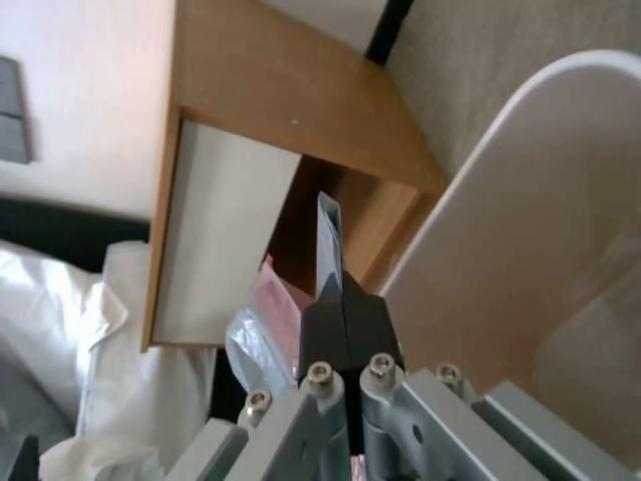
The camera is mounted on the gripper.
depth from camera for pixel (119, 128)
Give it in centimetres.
Looks like 67.2 cm.
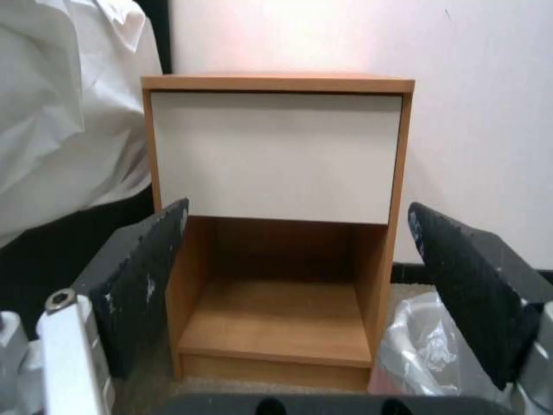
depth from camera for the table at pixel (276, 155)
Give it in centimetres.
Looks like 41.8 cm.
